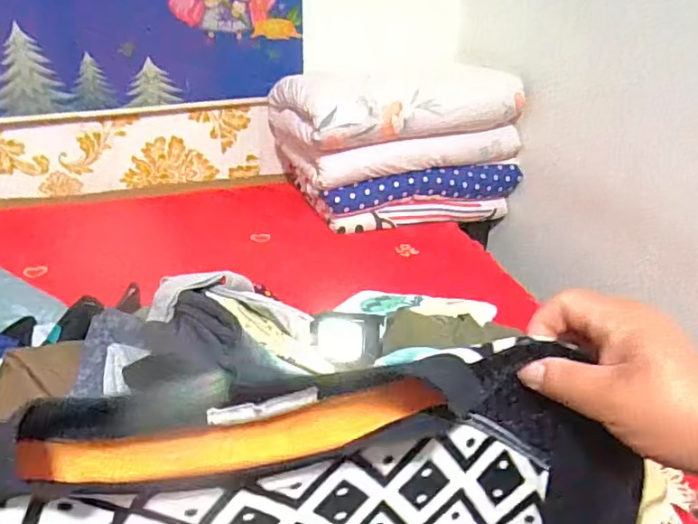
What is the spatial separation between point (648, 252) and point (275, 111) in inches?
47.33

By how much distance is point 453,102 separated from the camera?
161.4cm

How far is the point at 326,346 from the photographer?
884 mm

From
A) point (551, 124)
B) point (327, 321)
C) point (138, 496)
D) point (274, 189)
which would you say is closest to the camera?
point (138, 496)

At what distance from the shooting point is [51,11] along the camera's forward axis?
5.281 ft

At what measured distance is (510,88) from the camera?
1.730 meters

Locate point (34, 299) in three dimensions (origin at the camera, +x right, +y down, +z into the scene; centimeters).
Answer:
(-68.4, 8.1, 124.1)

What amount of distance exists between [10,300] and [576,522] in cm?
125.7

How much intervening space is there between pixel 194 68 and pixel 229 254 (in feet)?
2.128

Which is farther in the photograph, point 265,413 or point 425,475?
point 425,475

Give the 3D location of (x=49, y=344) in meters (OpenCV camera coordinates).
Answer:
(-0.513, 0.141, 0.976)

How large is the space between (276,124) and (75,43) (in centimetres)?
62.9

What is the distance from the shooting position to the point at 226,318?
825 millimetres

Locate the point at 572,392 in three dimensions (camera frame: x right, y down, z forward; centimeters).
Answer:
(11.5, 6.7, 29.0)

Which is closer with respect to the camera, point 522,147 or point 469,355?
point 469,355

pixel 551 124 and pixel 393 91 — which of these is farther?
pixel 551 124

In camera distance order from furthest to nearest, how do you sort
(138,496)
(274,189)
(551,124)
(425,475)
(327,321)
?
(274,189) → (551,124) → (327,321) → (425,475) → (138,496)

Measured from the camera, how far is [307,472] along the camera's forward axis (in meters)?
0.295

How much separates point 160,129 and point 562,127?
1.280 m

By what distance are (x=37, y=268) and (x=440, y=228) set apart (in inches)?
44.31

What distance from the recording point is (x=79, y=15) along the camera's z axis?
5.367 feet

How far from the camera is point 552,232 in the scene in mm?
1858

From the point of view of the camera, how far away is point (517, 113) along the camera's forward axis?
1.753 m
